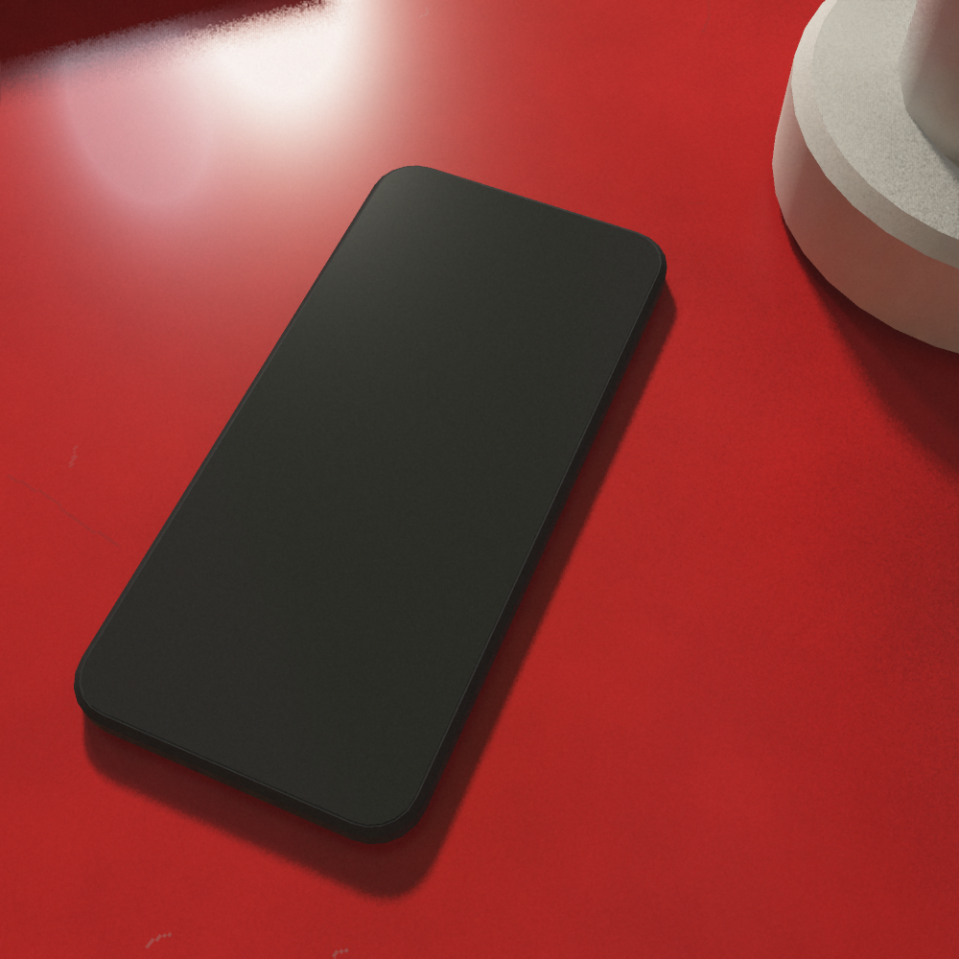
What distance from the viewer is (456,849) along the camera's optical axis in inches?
10.13

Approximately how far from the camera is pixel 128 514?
29.6 centimetres

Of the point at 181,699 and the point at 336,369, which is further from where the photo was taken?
the point at 336,369

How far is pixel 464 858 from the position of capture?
10.09 inches

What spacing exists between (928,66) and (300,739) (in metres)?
0.20

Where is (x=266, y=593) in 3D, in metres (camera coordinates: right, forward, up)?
(-0.045, 0.277, -0.024)

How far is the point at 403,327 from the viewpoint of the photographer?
31.0 centimetres

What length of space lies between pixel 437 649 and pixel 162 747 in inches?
2.28

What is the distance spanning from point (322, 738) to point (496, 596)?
46mm

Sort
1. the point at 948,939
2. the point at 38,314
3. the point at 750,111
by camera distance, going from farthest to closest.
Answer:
the point at 750,111
the point at 38,314
the point at 948,939

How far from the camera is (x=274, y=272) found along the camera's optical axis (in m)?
0.33

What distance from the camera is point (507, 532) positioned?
0.28 m

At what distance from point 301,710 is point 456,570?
0.04 meters

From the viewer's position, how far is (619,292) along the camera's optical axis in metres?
0.31

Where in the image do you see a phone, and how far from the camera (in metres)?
[377,504], 0.287 metres

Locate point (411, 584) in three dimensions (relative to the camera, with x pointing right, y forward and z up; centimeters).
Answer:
(-1.4, 27.7, -2.2)

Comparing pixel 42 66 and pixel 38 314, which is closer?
pixel 38 314

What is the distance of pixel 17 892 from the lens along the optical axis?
255 millimetres
